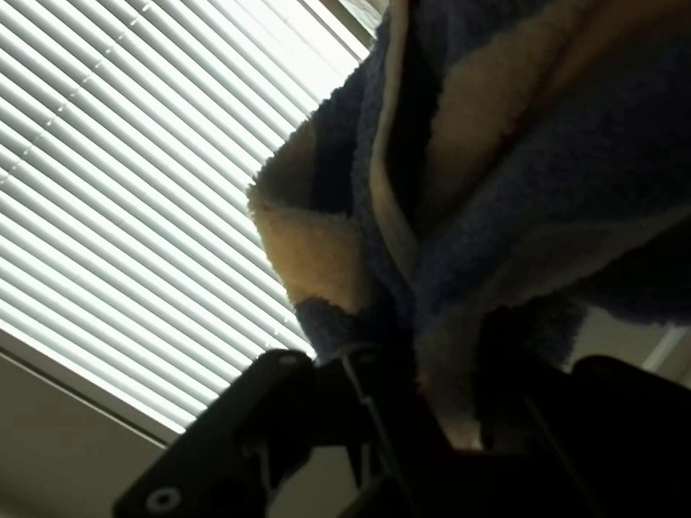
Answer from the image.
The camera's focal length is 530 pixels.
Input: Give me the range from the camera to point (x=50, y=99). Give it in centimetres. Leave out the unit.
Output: 120.9
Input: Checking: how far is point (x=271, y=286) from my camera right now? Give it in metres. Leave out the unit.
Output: 1.446
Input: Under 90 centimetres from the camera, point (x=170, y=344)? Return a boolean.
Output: false
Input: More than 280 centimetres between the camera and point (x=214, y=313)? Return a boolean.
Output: false
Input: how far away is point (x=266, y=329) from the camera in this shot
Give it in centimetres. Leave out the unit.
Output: 146.7
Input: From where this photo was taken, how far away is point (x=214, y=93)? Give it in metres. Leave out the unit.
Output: 1.311
